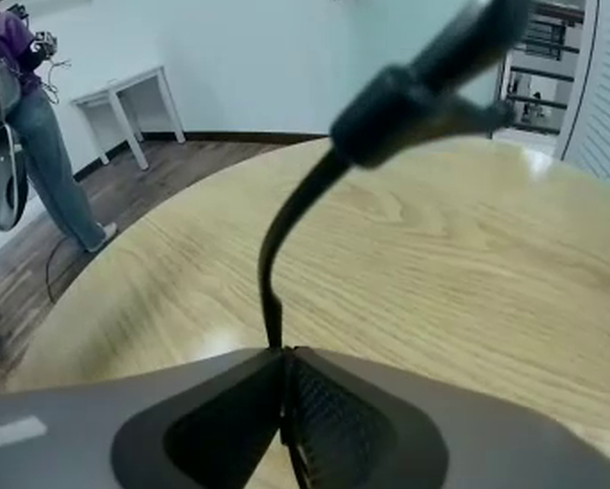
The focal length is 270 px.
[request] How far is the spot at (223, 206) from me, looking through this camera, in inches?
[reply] about 9.7 in
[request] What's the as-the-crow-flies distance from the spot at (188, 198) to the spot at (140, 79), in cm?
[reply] about 232.5 cm
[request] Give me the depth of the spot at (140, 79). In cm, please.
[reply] about 174.5 cm
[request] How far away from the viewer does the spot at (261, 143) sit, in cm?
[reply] about 211.4 cm
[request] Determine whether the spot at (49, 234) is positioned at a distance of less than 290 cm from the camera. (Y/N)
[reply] Y
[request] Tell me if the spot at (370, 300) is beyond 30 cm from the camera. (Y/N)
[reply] N
